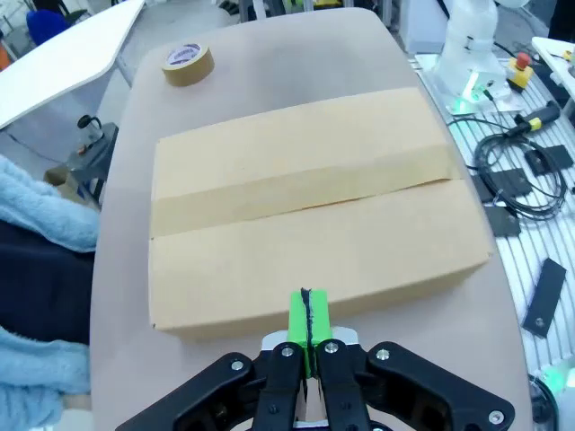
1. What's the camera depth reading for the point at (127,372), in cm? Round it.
Roughly 38 cm
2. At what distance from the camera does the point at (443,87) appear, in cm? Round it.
Roughly 69 cm
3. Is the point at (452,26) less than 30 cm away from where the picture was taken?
No
